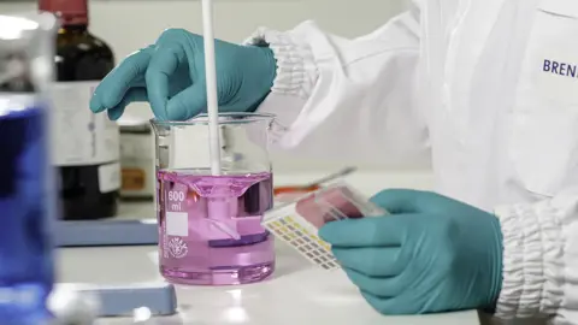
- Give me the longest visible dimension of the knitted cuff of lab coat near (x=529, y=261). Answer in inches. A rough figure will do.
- about 3 inches
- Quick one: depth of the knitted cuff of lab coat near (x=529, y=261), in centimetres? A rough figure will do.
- about 103 centimetres
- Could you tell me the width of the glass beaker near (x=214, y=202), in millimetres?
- about 84 millimetres
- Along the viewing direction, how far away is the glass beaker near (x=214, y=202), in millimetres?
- about 1079 millimetres
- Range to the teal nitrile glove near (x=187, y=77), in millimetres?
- about 1253 millimetres
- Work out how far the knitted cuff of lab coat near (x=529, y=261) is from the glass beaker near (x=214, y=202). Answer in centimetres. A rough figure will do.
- about 23 centimetres
